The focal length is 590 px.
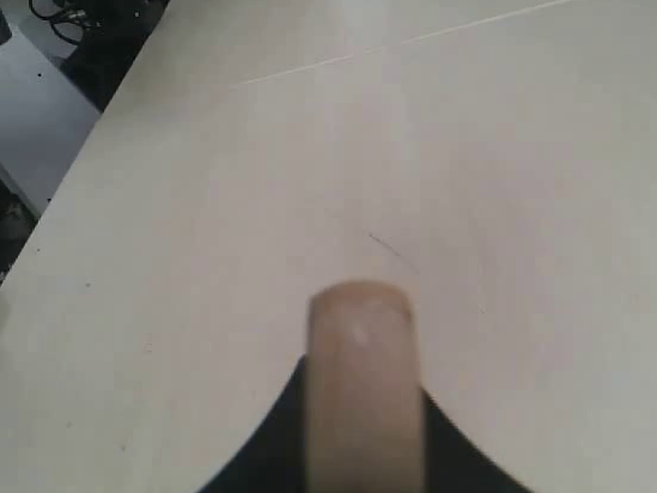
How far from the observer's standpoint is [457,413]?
32.7 centimetres

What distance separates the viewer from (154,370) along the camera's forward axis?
0.411 metres

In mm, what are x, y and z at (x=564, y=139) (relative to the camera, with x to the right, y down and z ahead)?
(198, -90, 492)

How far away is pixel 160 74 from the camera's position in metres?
0.841

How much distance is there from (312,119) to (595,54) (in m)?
0.290

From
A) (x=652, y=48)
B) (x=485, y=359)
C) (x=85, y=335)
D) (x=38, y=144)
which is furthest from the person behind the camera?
(x=38, y=144)

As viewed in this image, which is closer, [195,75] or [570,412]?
[570,412]

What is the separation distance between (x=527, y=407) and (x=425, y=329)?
8.0cm

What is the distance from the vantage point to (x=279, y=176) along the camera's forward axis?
56.0 cm

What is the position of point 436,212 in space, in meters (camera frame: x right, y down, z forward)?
(0.085, -0.027, 0.461)

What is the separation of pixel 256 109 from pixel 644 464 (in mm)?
530

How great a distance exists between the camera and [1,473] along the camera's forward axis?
37.9 centimetres

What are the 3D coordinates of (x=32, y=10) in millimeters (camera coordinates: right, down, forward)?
(-567, -455, 1148)

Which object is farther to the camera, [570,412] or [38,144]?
[38,144]

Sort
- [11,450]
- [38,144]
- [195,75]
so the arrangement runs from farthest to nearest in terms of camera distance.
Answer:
[38,144]
[195,75]
[11,450]

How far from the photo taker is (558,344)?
345 millimetres

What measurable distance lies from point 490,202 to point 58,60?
3.578ft

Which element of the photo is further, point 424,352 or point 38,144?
point 38,144

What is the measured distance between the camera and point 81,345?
450mm

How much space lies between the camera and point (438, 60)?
2.161 feet

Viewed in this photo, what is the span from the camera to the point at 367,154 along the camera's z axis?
0.550 m

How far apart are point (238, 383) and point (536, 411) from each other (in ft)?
0.596

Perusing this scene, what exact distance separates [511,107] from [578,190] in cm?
14.1
